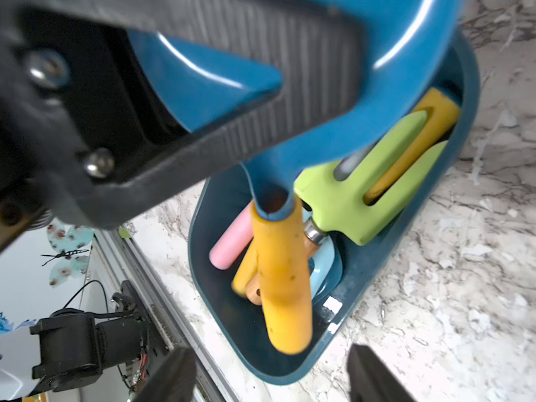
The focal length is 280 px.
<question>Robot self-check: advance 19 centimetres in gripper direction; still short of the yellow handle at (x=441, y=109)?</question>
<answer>No.</answer>
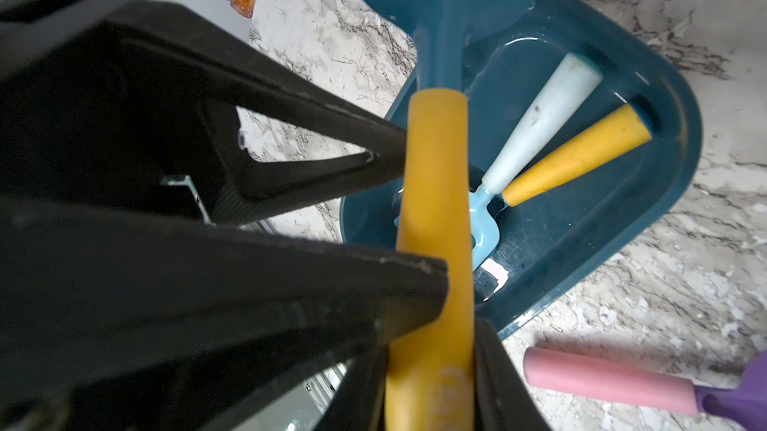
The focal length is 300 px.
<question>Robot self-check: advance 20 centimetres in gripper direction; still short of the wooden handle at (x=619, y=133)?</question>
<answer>No.</answer>
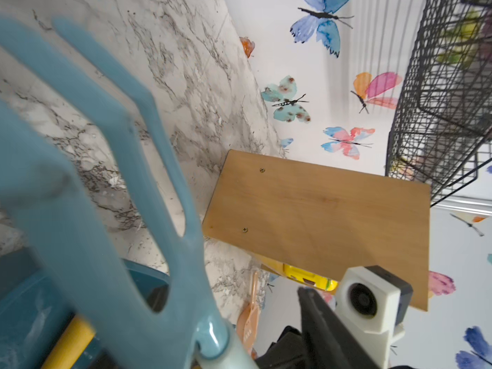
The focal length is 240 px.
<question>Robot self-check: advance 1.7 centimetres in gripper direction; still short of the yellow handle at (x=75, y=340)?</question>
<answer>Yes.</answer>
